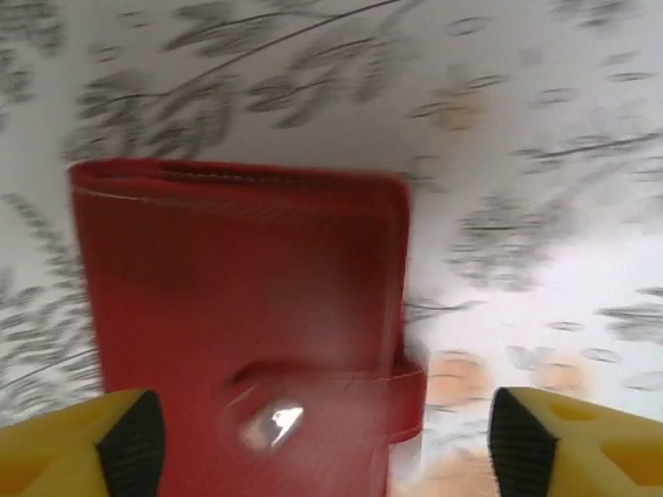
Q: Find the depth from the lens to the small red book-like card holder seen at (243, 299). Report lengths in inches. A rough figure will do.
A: 5 inches
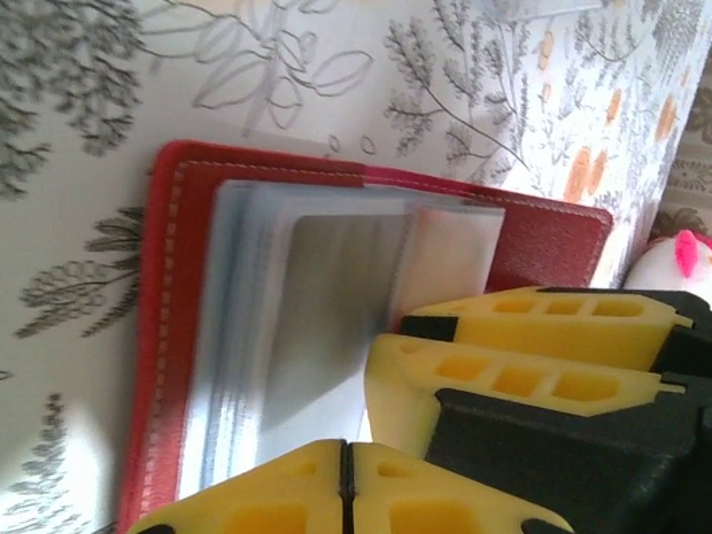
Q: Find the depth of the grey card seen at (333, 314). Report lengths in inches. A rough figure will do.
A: 5 inches
